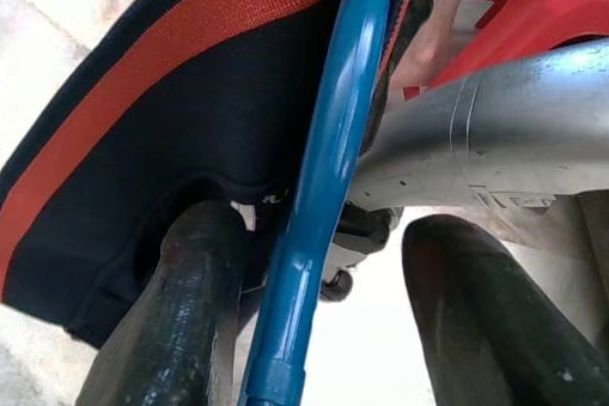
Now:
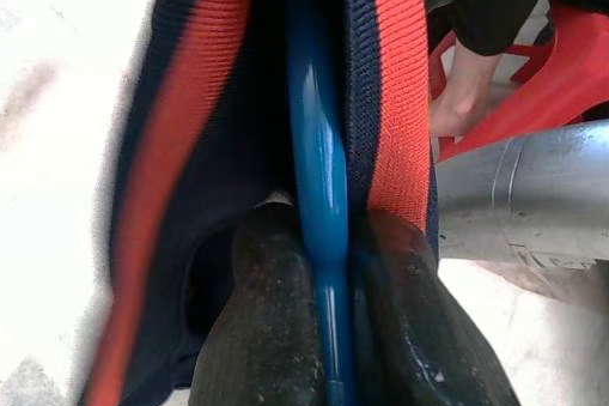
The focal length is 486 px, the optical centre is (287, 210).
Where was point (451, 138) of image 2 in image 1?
[416, 88]
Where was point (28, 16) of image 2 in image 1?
out of view
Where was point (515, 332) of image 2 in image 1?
hidden
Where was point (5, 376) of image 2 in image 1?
out of view
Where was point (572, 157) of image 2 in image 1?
[530, 88]
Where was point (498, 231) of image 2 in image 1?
[458, 173]
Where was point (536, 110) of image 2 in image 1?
[499, 53]
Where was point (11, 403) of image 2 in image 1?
out of view
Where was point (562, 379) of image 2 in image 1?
hidden
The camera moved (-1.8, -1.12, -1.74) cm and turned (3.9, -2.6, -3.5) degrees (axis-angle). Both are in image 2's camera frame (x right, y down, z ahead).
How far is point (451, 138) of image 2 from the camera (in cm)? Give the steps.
In image 1: (416, 88)
Lens distortion: small
Without the rotation = (416, 88) rotated by (-3.9, 2.6, 3.5) degrees = (444, 130)
Parallax in y = 130 - 138 = -8 px, too small to triangulate
Depth by eye ≈ 84.5 cm
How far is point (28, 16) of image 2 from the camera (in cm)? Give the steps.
In image 1: out of view, so can't triangulate
Depth by eye ≈ 85.1 cm
